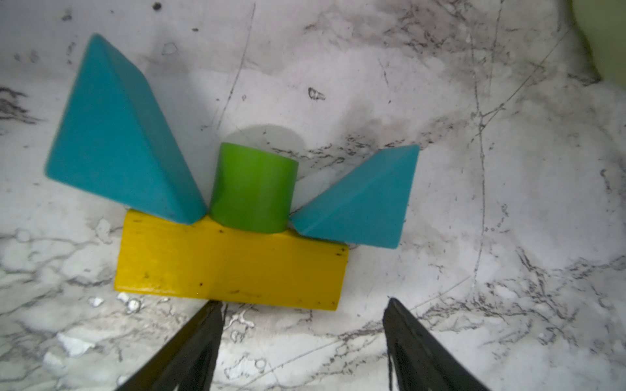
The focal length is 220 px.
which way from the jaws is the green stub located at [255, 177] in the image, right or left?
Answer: Left
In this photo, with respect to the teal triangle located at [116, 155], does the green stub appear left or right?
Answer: Right
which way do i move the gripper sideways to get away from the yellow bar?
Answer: Right
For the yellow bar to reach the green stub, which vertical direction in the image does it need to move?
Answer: Up
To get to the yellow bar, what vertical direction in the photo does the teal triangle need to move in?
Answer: Down
